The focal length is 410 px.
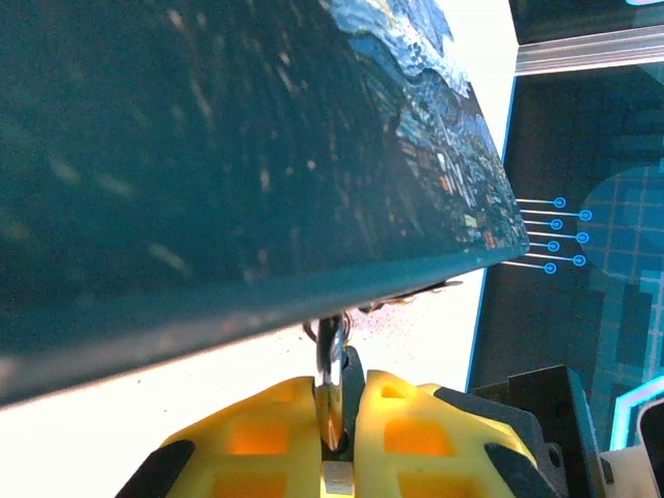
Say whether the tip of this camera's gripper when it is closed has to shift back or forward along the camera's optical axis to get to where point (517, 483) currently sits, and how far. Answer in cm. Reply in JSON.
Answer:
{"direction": "back", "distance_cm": 4.1}

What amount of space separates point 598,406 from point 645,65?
530 millimetres

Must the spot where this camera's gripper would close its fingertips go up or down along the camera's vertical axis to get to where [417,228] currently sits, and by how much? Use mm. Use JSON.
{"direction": "up", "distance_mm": 38}

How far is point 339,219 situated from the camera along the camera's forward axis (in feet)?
0.203

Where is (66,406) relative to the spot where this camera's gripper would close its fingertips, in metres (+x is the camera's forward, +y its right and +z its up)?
(0.039, -0.089, -0.018)

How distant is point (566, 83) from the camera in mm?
684

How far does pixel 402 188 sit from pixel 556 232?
681 millimetres

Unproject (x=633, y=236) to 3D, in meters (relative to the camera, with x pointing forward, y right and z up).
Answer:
(0.604, 0.456, 0.019)

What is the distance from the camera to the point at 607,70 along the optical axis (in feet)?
2.145

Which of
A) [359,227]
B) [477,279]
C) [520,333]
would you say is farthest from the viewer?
[520,333]

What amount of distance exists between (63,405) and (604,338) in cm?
69.1

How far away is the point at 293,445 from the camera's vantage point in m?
0.063

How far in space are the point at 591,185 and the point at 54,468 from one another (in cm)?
74.2

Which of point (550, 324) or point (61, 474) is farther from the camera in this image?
point (550, 324)

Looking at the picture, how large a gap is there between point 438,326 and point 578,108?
0.479m

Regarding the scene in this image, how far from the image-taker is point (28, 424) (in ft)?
0.403

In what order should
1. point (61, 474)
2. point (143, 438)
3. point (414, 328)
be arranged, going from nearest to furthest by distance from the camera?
point (61, 474) < point (143, 438) < point (414, 328)

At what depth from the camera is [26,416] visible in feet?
0.401

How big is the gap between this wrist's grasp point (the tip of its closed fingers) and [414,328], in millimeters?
322

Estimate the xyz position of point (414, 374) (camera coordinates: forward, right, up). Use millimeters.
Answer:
(421, 86, -131)

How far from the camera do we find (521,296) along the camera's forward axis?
0.670m

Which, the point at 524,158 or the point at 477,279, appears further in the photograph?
the point at 524,158

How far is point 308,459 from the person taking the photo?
0.058 metres

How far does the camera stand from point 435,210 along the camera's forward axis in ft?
0.277

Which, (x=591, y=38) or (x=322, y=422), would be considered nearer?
(x=322, y=422)

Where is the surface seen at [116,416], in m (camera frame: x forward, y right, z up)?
(0.147, -0.079, -0.062)

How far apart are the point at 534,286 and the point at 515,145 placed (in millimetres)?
253
